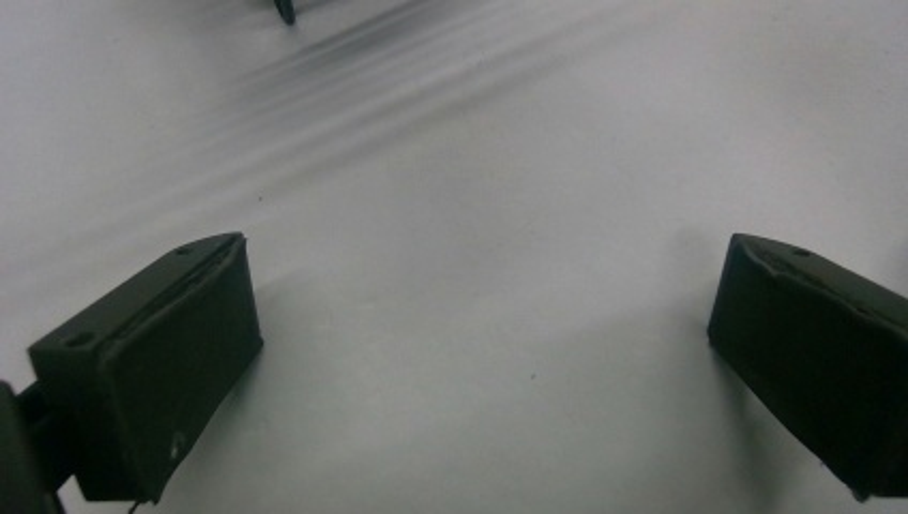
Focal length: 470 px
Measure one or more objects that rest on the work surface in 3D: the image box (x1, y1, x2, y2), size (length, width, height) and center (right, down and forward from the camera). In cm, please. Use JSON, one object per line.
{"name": "black plastic part", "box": [30, 233, 261, 501], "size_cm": [4.5, 1.2, 4.0], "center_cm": [-4.7, 1.6, 7.9]}

